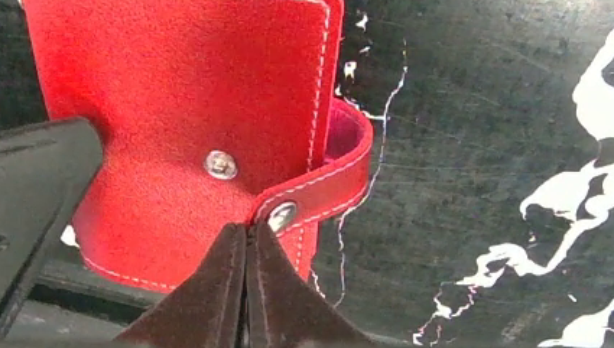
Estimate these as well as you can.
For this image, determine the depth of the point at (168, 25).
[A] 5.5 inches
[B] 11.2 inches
[A]

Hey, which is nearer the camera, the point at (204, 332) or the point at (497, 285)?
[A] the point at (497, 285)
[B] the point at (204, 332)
[B]

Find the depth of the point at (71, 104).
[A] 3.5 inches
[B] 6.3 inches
[B]

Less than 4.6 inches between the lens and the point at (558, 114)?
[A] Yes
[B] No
[B]

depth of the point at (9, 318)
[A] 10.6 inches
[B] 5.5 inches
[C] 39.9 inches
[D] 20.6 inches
[B]

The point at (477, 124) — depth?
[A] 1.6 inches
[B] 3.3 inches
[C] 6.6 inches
[C]

